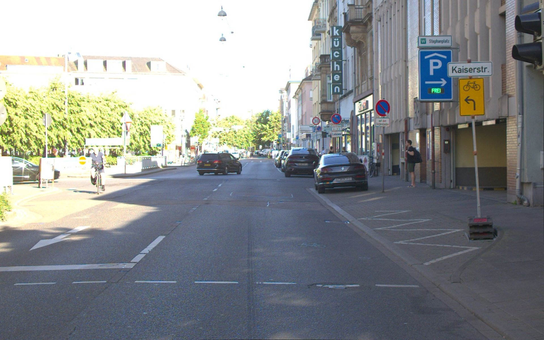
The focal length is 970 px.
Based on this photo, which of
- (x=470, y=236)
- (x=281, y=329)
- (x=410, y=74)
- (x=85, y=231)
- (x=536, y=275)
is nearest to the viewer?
(x=281, y=329)

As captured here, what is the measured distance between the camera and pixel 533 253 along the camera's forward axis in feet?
43.7

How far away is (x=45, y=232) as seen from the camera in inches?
762

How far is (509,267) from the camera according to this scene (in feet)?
40.3

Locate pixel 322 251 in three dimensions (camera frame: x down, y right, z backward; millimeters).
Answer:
(1313, 817, -15195)

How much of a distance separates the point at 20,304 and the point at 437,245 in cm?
781

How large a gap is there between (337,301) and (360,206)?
1659 centimetres

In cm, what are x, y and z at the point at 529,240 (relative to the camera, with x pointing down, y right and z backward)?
(111, 393, -1474)

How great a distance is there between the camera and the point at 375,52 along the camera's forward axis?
54951 millimetres

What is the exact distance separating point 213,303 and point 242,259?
13.4 feet

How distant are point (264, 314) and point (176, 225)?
33.6ft

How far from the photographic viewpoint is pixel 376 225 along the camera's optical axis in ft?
66.5

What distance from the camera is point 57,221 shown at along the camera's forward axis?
74.7 feet

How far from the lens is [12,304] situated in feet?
32.2

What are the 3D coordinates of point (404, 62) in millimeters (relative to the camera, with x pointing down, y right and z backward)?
(-4547, 5913, -42754)

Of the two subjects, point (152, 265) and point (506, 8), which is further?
point (506, 8)

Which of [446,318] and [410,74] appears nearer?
[446,318]

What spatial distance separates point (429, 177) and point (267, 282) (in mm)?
26967

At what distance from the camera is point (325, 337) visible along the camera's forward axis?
8168 mm

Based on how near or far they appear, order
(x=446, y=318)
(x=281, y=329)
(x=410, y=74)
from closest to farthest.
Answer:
(x=281, y=329) → (x=446, y=318) → (x=410, y=74)

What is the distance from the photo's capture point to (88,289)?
35.3ft

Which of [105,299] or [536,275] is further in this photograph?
[536,275]

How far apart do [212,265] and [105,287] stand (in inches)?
89.2
